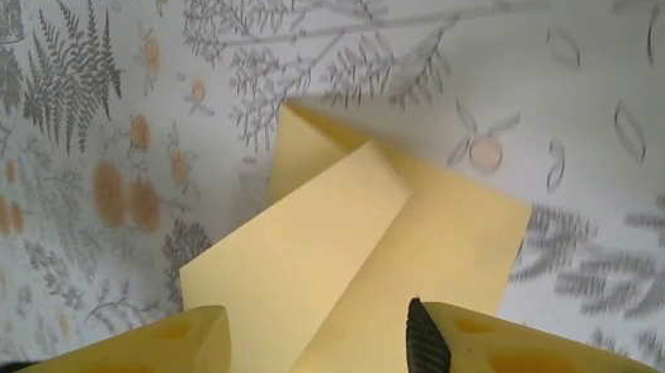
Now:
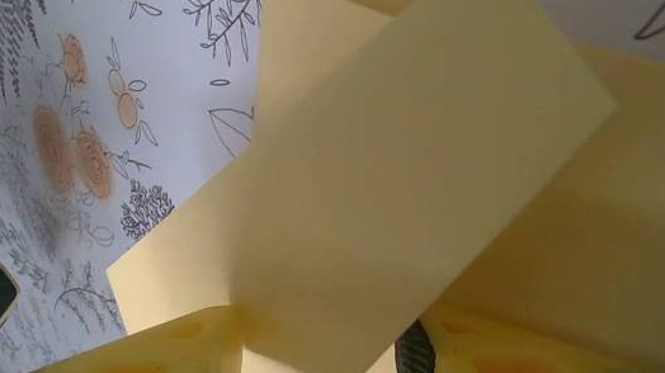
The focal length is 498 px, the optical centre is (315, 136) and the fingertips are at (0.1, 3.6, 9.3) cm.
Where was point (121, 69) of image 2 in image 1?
[178, 143]
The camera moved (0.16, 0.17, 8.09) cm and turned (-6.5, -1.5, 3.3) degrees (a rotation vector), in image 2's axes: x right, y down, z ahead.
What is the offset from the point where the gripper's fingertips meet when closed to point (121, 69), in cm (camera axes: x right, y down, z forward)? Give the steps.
In image 1: (178, 143)
Lens distortion: small
Corrected for the turn = (178, 143) rotated by (6.5, 1.5, -3.3) degrees = (190, 94)
Shift in x = 190 - 121 = 69 px
Pixels from centre = 190 - 315 = -125 px
Depth = (focal length · move right - pixels from centre · move ahead) / shift = (498 · 0.16 - (-125) · 8.09) / 69 = (79.68 - (-1011.25)) / 69 = 1090.93 / 69 = 15.8 cm
Right of the camera = (x - centre x) · depth / focal length = (121 - 315) · 15.8 / 498 = -6.2 cm
Down from the camera = (y - centre y) · depth / focal length = (69 - 136) · 15.8 / 498 = -2.1 cm
Offset = (right, down, depth) - fingertips = (-6.2, -2.1, 15.8) - (0.1, 3.6, 9.3) = (-6.3, -5.7, 6.5) cm
Between the fingers? no
